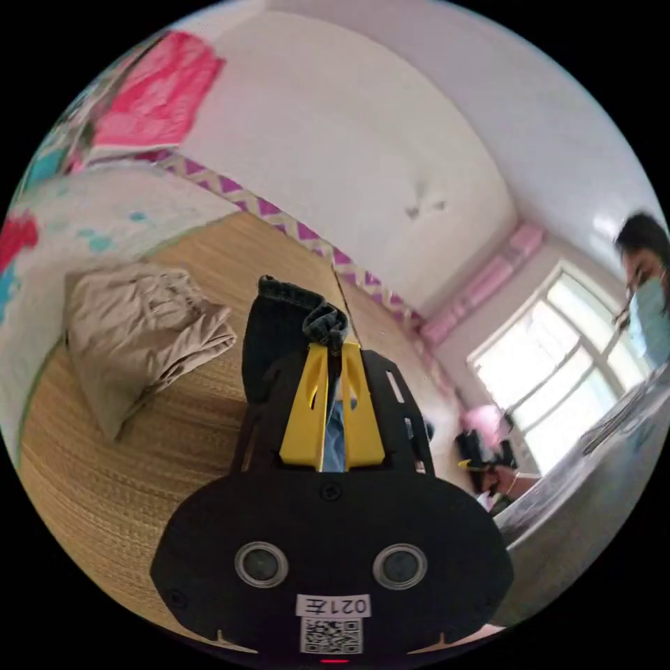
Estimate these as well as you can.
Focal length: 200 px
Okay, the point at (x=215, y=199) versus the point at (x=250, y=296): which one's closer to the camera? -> point at (x=250, y=296)
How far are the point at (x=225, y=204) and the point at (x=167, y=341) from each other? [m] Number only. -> 1.77
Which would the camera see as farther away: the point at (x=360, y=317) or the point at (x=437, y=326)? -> point at (x=437, y=326)
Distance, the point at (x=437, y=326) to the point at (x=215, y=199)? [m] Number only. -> 3.25
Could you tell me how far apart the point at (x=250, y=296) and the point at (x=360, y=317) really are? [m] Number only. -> 1.01
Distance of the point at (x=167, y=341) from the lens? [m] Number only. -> 0.36
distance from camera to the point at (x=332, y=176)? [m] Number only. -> 1.57
